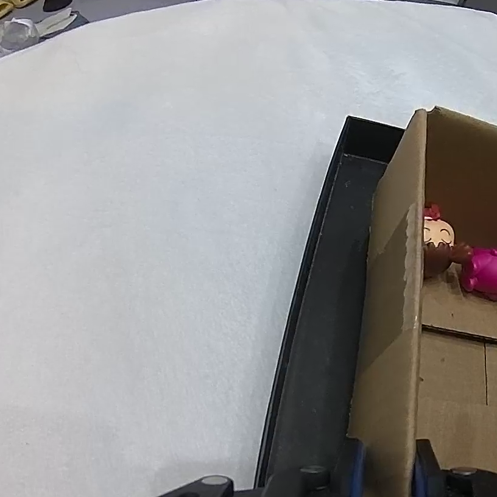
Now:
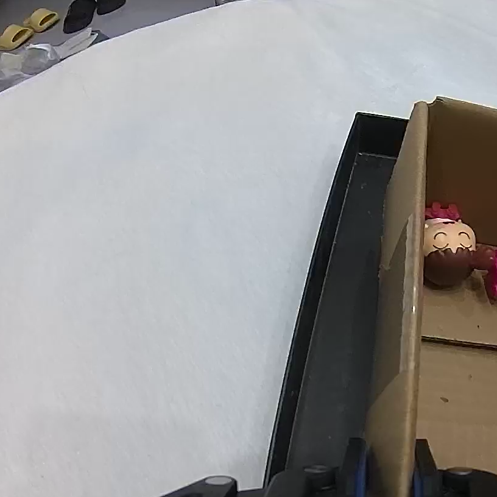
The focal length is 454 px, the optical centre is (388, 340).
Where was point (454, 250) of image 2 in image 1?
[436, 244]
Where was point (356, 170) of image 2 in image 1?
[340, 169]
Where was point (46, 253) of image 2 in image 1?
[34, 221]
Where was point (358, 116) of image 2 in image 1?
[348, 119]
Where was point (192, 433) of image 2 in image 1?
[179, 402]
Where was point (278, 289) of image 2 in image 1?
[266, 270]
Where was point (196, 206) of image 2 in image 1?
[188, 186]
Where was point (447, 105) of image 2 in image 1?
[443, 114]
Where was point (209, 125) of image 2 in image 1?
[202, 111]
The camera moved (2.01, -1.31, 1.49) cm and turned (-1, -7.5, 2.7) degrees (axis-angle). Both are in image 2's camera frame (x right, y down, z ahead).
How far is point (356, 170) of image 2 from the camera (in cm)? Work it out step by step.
Match in image 1: (340, 169)
Lens distortion: too large to triangulate
Depth by eye ≈ 26.3 cm
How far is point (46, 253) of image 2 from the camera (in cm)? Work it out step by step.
Match in image 1: (34, 221)
Lens distortion: too large to triangulate
Depth by eye ≈ 21.6 cm
